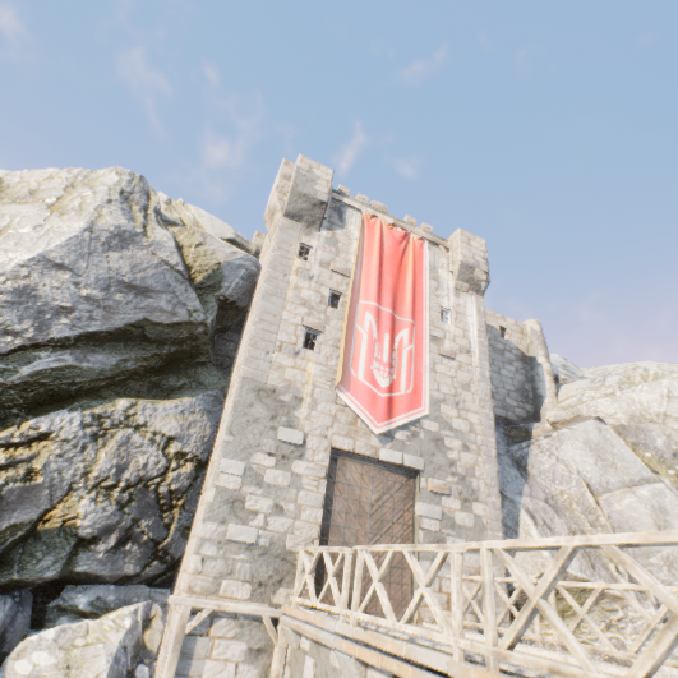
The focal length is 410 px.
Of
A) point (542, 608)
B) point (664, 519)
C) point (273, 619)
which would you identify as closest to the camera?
point (542, 608)

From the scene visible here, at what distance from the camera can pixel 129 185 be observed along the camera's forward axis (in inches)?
561

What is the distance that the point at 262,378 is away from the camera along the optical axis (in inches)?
459

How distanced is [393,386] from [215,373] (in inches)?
234

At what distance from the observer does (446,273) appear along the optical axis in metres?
17.2

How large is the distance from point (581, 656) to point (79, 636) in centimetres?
999

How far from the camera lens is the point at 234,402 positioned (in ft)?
36.2

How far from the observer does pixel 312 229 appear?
15109 mm

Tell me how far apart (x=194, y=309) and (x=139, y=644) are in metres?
8.94

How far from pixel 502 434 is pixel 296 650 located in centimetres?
1294

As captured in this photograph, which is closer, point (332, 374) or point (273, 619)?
point (273, 619)

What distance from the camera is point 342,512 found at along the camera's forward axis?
1117cm

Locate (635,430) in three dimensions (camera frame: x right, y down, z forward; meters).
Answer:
(13.13, 4.09, 18.55)

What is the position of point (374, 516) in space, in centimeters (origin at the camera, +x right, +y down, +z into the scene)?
(100, 502, 1151)

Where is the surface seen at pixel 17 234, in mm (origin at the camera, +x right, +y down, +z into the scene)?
(-8734, -2839, 10838)

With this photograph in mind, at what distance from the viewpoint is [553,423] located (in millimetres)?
19332

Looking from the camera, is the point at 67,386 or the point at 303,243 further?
the point at 303,243

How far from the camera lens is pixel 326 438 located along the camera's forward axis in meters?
11.7

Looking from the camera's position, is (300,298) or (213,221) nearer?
(300,298)

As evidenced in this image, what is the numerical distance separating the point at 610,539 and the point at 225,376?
1185 centimetres

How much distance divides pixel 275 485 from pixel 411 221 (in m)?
12.4

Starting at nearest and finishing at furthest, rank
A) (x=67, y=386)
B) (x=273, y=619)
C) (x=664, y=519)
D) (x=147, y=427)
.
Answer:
(x=273, y=619) < (x=67, y=386) < (x=147, y=427) < (x=664, y=519)

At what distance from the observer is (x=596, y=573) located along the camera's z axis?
42.0ft
